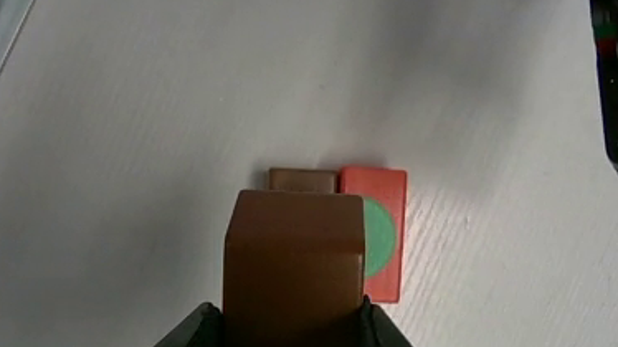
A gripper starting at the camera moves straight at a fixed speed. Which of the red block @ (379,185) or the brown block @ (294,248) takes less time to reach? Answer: The brown block
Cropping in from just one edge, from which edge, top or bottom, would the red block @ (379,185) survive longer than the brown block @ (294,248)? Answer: Bottom
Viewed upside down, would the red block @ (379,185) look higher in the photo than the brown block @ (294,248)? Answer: No
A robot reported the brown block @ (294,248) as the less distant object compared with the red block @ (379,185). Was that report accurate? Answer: Yes
